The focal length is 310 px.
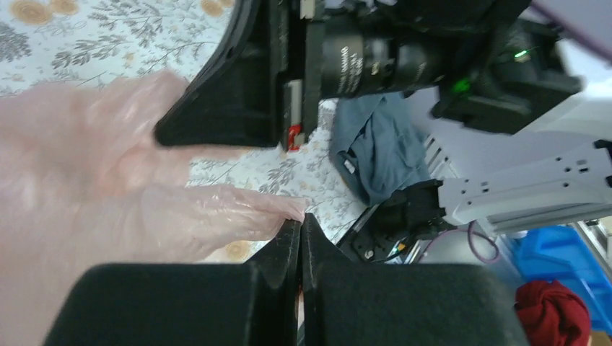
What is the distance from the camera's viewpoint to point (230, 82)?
182mm

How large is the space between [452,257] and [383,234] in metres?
0.205

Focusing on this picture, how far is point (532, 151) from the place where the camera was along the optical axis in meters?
0.663

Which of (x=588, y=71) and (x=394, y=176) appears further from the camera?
(x=394, y=176)

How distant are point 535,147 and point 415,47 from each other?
62.1cm

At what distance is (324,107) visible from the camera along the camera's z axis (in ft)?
2.044

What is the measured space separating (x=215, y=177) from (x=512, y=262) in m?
0.786

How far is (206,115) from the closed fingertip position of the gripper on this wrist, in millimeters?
94

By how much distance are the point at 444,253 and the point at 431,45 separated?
0.564 metres

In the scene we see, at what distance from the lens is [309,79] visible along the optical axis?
17.4cm

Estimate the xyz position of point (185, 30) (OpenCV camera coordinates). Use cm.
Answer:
(-20.4, -24.3, 51.2)

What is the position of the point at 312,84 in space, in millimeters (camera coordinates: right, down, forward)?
(3, -52, 177)

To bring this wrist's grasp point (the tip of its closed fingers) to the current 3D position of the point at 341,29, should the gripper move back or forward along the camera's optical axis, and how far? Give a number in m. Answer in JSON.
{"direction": "forward", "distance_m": 0.032}

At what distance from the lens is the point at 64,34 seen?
0.412m

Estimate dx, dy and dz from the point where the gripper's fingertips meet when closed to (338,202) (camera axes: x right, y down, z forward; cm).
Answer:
(5.9, 2.8, 41.1)

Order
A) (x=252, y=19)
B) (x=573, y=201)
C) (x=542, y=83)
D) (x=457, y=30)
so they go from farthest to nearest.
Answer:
(x=573, y=201) → (x=542, y=83) → (x=457, y=30) → (x=252, y=19)

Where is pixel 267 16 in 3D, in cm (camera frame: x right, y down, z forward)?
(-2.1, -8.4, 16.2)

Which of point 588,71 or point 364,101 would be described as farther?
point 364,101

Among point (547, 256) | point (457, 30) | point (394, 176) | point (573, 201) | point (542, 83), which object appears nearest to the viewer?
point (457, 30)

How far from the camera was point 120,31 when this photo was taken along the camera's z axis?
1.489 feet

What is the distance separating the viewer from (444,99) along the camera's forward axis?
22.1cm

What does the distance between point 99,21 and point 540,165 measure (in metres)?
0.631

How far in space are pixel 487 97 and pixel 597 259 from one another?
2.727 ft

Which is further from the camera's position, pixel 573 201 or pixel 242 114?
pixel 573 201

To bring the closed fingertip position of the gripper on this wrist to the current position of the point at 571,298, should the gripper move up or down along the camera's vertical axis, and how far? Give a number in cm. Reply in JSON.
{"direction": "down", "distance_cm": 24.9}

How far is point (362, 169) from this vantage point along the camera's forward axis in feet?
1.948

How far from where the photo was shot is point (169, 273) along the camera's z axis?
0.034 m
